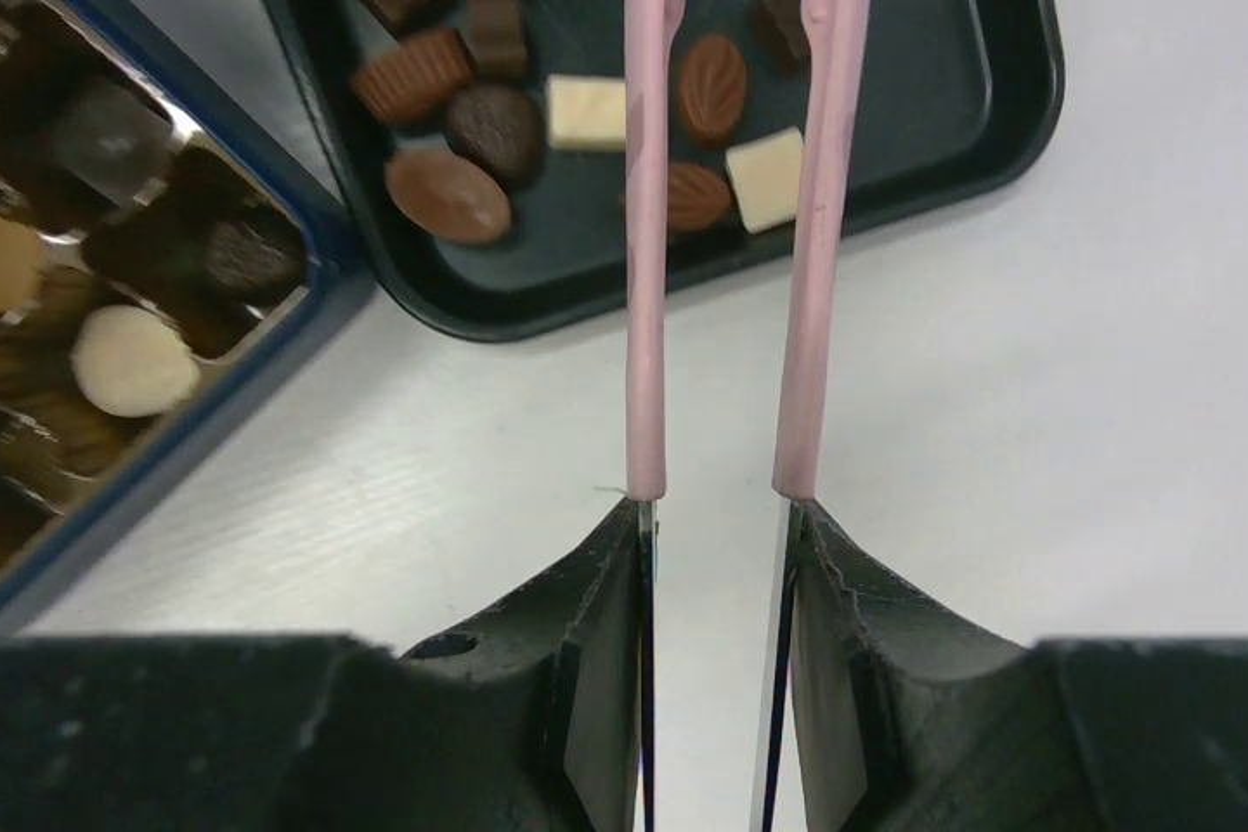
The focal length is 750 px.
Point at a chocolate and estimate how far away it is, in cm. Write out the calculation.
Location: (493, 117)
Edge pixels: (475, 164), (524, 94)
Apparent size = √((524 − 475)² + (164 − 94)²) = 85 px
Physical size ≈ 2.6 cm
Depth = focal length × physical size ÷ apparent size = 750 × 2.6 ÷ 85 = 22.9 cm
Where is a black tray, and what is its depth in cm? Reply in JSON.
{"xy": [961, 70], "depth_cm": 27.6}
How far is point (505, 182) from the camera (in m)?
0.24
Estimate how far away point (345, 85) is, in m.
0.22
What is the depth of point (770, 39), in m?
0.25
